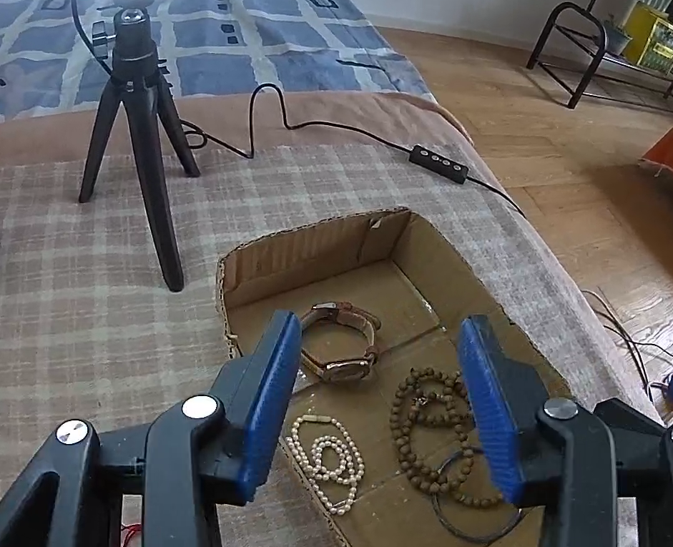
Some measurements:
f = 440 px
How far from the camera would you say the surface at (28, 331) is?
Around 0.273 meters.
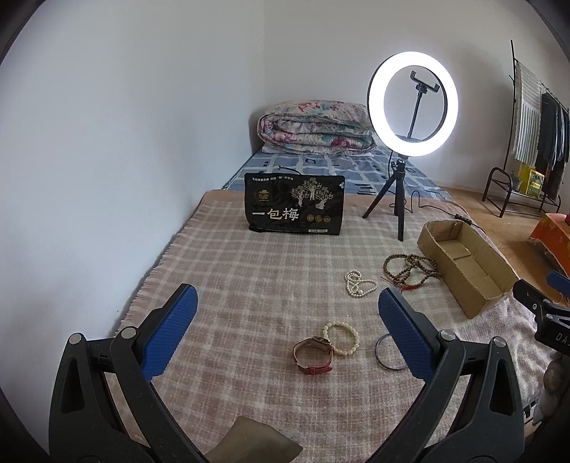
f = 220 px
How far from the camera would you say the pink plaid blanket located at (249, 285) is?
Around 0.401 meters.
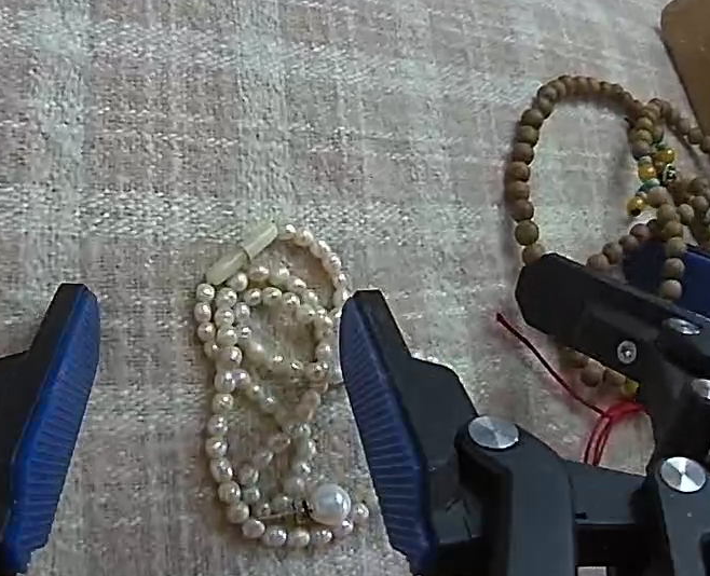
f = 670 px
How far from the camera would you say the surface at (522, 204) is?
Around 0.178 meters.
